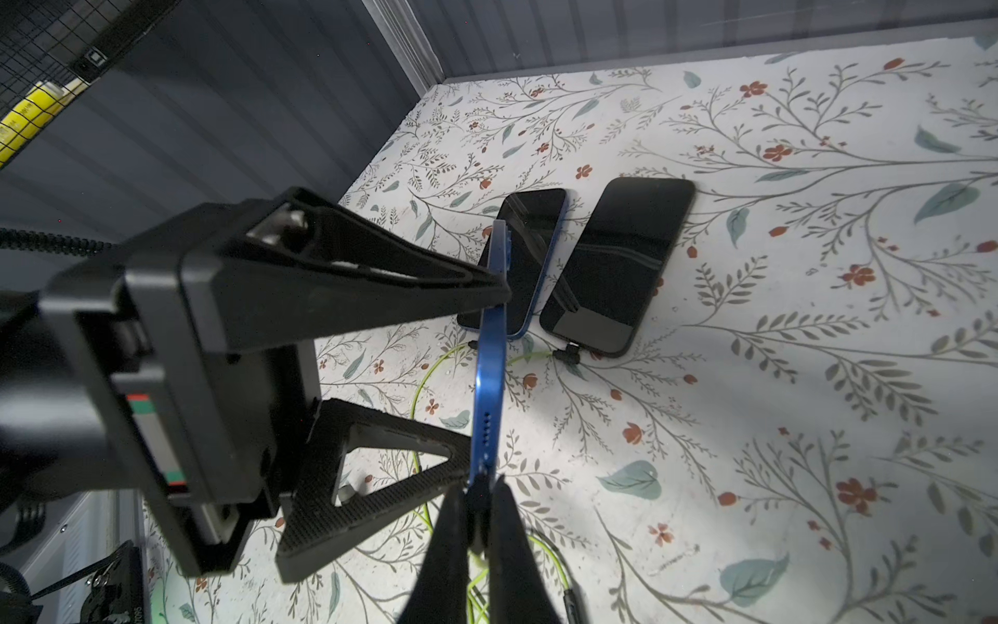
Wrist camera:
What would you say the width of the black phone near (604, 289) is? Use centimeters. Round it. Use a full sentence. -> The real-world width of the black phone near (604, 289) is close to 7cm.
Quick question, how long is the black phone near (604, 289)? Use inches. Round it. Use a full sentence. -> Taking its longest dimension, the black phone near (604, 289) measures about 6in.
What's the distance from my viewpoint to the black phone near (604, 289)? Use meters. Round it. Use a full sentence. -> The camera sees the black phone near (604, 289) at a depth of 0.26m.
